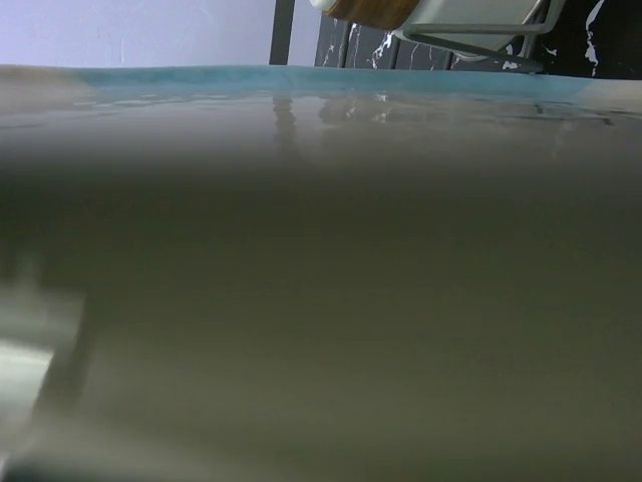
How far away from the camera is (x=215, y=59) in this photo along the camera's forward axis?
525mm

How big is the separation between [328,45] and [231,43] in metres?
0.14

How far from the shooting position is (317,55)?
537mm

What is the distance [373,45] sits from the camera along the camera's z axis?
0.36 metres

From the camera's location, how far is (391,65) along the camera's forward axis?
32.2cm

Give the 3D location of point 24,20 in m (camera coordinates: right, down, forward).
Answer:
(-0.353, -0.264, 0.458)

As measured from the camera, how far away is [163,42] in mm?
503

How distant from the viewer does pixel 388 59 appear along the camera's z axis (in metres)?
0.33

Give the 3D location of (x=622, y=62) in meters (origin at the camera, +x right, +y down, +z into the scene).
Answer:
(0.111, -0.068, 0.145)

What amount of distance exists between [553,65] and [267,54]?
0.45 meters

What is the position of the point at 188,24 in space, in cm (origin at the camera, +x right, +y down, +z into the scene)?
(-17.8, -28.7, 50.5)

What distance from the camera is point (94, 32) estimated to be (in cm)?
48.0

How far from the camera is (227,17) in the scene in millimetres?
515

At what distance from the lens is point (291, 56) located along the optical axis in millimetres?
552

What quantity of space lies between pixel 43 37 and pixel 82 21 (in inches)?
1.93
